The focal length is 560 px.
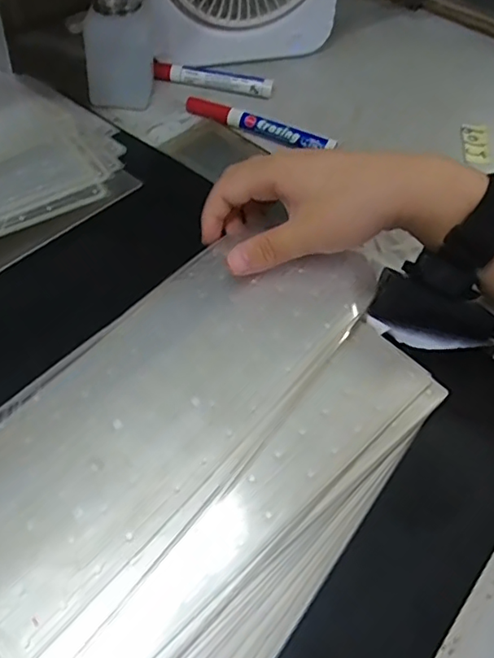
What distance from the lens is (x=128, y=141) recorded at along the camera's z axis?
480mm

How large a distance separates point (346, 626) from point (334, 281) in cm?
18.1

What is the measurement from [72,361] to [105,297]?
21.1cm

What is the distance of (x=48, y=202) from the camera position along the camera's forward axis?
0.356m

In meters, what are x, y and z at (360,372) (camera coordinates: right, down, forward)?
(0.064, 0.024, 0.331)

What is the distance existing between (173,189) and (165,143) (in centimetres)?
4.4

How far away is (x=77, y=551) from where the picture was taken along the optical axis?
0.841 feet

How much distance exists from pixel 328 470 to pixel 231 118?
1.068 feet

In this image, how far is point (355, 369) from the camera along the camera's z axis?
33.1 centimetres

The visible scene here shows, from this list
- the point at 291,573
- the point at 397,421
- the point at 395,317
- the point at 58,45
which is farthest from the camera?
the point at 58,45

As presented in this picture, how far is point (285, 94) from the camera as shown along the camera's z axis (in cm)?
52.7

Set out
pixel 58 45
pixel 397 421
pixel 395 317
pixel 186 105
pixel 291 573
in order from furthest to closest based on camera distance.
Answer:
pixel 58 45
pixel 186 105
pixel 395 317
pixel 397 421
pixel 291 573

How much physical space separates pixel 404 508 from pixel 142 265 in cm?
32.1

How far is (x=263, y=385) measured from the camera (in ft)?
1.023

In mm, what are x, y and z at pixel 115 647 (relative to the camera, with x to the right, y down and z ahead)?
(-54, 129, 240)

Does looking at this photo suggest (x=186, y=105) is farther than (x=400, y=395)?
Yes

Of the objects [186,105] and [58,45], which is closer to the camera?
[186,105]

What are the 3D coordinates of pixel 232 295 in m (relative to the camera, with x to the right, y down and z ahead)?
(-0.009, -0.021, 0.346)

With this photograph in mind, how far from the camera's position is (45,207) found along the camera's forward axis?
0.355 meters

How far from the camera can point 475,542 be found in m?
0.305

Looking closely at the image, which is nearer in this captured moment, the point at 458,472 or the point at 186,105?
the point at 458,472

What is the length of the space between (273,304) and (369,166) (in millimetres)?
102

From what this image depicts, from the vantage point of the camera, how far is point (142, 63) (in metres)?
0.473
